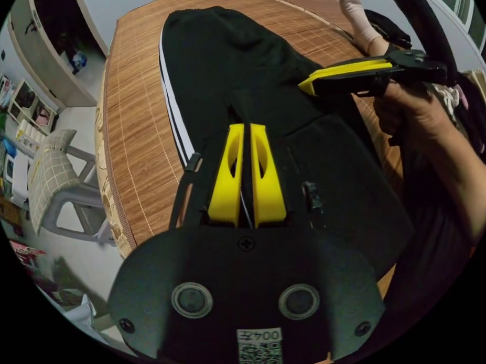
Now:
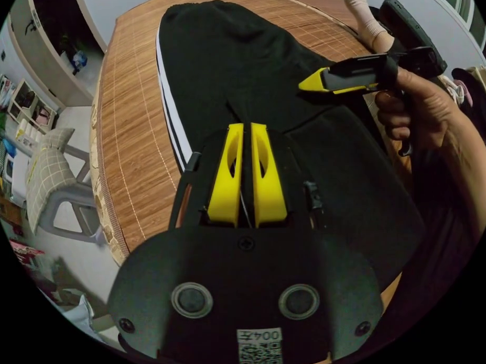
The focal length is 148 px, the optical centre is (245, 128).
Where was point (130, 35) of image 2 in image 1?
[132, 39]
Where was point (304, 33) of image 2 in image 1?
[301, 39]
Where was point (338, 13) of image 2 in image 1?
[336, 17]
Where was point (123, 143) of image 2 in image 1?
[130, 145]
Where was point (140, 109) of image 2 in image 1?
[145, 114]
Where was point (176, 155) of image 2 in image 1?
[180, 156]
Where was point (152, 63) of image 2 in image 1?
[156, 68]
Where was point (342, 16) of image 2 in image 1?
[339, 20]
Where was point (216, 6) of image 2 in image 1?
[216, 13]
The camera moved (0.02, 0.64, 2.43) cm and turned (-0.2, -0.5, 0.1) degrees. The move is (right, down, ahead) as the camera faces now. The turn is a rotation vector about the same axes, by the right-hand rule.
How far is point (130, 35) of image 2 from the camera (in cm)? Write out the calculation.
Same point in image 1: (132, 39)
Lens distortion: too large to triangulate
Estimated depth ≈ 44.6 cm
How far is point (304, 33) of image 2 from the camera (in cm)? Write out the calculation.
Same point in image 1: (301, 39)
Lens distortion: too large to triangulate
Estimated depth ≈ 40.6 cm
